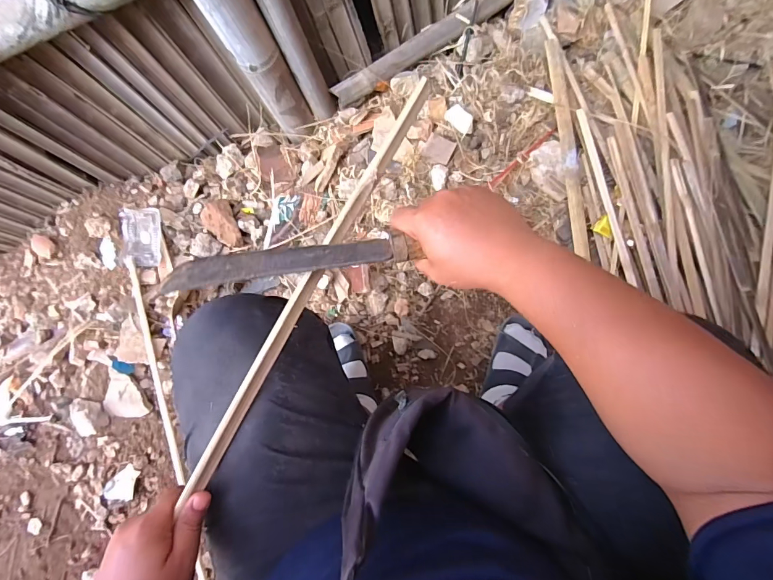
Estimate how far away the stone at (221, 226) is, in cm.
82.0
